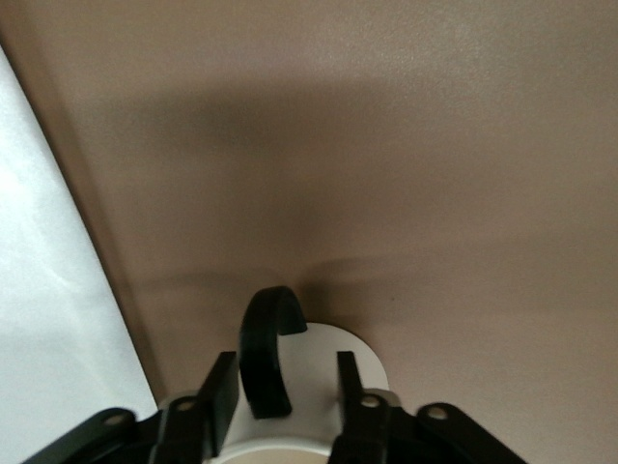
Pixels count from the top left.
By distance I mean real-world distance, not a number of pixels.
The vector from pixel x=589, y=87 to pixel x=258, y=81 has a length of 0.140 meters.
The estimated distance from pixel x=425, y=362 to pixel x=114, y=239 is 0.185 meters.
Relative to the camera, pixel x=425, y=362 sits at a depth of 0.209 meters.
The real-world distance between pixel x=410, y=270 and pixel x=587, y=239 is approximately 0.084 meters.
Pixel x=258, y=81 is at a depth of 0.166 meters.
